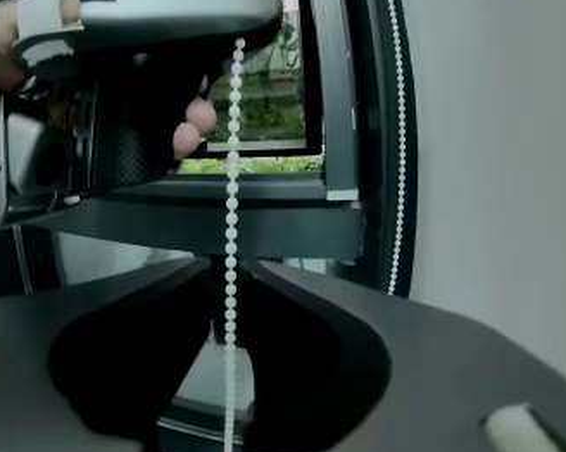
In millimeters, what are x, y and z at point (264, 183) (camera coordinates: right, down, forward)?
(-19, -45, 281)

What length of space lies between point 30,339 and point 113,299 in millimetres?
25

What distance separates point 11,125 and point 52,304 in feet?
0.217

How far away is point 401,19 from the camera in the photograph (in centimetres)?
18.2

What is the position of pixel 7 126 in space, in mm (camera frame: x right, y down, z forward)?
(-98, -27, 57)

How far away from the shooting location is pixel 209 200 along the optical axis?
0.288 metres

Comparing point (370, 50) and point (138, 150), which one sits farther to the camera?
point (370, 50)

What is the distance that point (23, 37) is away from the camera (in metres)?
0.046

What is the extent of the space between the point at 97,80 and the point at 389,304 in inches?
5.84

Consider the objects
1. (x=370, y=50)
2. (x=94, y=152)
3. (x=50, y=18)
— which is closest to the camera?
(x=50, y=18)

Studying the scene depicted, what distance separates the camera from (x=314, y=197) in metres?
0.285

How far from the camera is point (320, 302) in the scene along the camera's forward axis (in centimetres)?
8.1

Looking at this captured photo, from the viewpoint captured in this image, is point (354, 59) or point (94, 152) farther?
point (354, 59)

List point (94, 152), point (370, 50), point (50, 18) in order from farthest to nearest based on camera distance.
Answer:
point (370, 50) > point (94, 152) > point (50, 18)

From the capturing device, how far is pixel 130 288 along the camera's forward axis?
7.4cm

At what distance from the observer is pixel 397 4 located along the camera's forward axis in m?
0.178

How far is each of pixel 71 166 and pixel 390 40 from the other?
261 millimetres

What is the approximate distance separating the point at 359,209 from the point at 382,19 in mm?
194

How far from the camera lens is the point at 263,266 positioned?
107 mm

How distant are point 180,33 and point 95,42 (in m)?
0.031

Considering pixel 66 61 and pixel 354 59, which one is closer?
pixel 66 61

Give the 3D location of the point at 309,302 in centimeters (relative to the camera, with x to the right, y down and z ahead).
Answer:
(0.8, 2.3, 8.1)

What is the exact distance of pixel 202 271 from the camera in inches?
4.03
